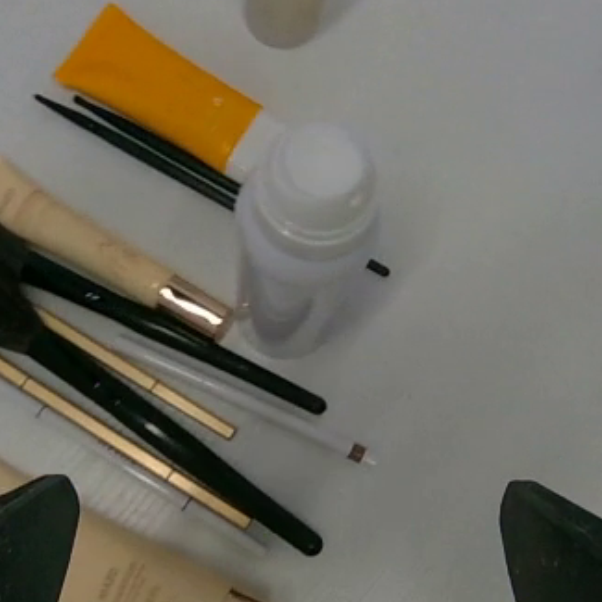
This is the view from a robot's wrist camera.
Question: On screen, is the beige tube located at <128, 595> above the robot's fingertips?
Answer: No.

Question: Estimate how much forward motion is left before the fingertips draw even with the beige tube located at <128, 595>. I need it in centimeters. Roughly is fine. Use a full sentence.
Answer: Measured along the approach axis, the fingertips are short of the beige tube located at <128, 595> by 4 centimeters.

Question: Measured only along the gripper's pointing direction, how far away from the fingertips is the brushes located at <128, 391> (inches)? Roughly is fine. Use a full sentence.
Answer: The brushes located at <128, 391> lies ahead of the gripper tips, along the gripper axis, by 5 inches.

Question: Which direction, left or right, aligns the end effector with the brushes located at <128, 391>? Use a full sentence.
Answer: The brushes located at <128, 391> lies to the gripper's left.

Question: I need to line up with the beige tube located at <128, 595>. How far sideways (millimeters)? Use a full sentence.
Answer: The lateral move that lines the hand up with the beige tube located at <128, 595> is 66 millimeters left.

